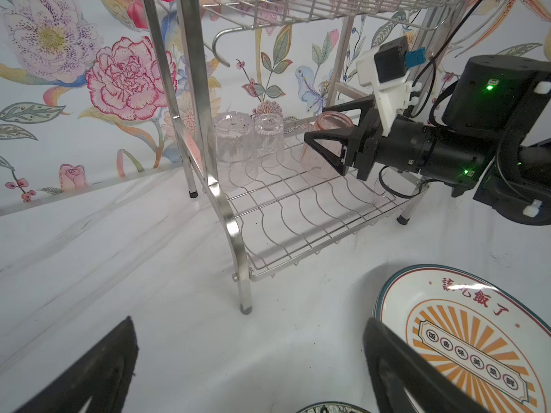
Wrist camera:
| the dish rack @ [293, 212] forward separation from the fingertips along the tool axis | 31cm |
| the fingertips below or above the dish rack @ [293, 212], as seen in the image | below |
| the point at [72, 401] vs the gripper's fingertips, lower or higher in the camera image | lower |
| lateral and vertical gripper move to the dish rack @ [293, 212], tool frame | right 8cm and down 12cm |
